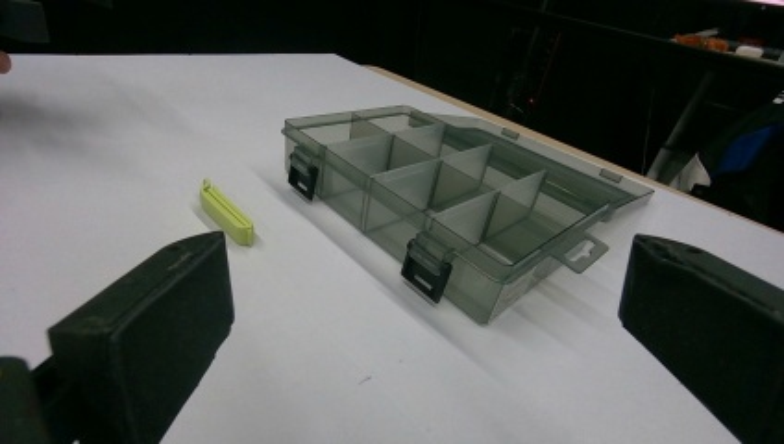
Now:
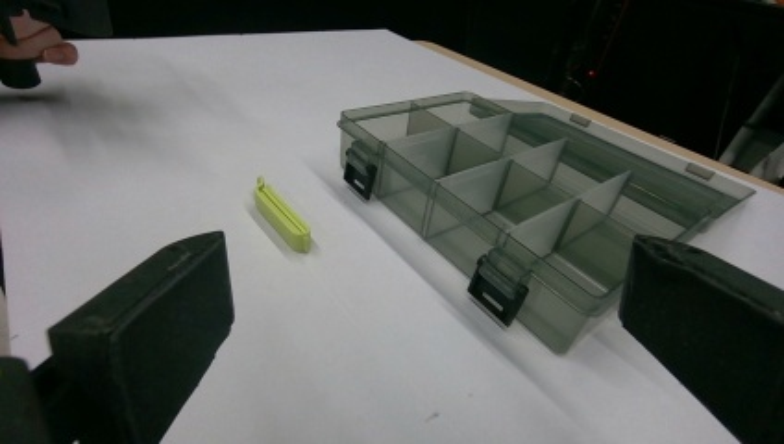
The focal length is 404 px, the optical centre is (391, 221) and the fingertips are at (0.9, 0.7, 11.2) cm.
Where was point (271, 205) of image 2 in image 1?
[216, 203]
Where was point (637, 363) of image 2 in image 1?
[550, 330]
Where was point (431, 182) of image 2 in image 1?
[367, 178]
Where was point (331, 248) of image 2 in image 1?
[274, 242]
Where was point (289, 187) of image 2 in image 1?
[234, 189]
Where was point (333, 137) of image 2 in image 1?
[279, 145]
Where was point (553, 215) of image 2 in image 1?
[477, 205]
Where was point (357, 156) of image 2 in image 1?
[300, 159]
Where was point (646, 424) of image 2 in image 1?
[555, 377]
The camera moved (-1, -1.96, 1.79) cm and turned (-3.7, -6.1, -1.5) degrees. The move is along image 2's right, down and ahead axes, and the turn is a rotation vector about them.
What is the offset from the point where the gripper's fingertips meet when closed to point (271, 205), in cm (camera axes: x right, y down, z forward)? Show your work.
Same point in image 1: (216, 203)
Lens distortion: small
Corrected for the turn = (216, 203) rotated by (3.7, 6.1, 1.5) degrees = (265, 174)
Shift in y = 174 - 205 = -31 px
Pixels from centre = 174 - 221 = -47 px
Depth = (focal length · move down - pixels from centre · move ahead) / shift = (404 · (-1.96) - (-47) · 1.79) / (-31) = (-791.84 - (-84.13)) / (-31) = -707.71 / (-31) = 22.8 cm
Right of the camera = (x - centre x) · depth / focal length = (271 - 391) · 22.8 / 404 = -6.8 cm
Down from the camera = (y - centre y) · depth / focal length = (205 - 221) · 22.8 / 404 = -0.9 cm
Offset = (right, down, depth) - fingertips = (-6.8, -0.9, 22.8) - (0.9, 0.7, 11.2) = (-7.7, -1.6, 11.6) cm
Would the fingertips close on that exact spot? no
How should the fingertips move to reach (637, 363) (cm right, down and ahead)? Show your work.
Same point in image 1: (550, 330)
Lens distortion: small
Corrected for the turn = (550, 330) rotated by (3.7, 6.1, 1.5) degrees = (596, 312)
Shift in y = 312 - 363 = -51 px
Pixels from centre = 312 - 221 = 91 px
Depth = (focal length · move down - pixels from centre · move ahead) / shift = (404 · (-1.96) - 91 · 1.79) / (-51) = (-791.84 - 162.89) / (-51) = -954.73 / (-51) = 18.7 cm
Right of the camera ≈ 11.5 cm
Down from the camera ≈ 6.7 cm
Offset = (right, down, depth) - fingertips = (11.5, 6.7, 18.7) - (0.9, 0.7, 11.2) = (10.6, 6.0, 7.5) cm
Would the fingertips close on that exact spot? no
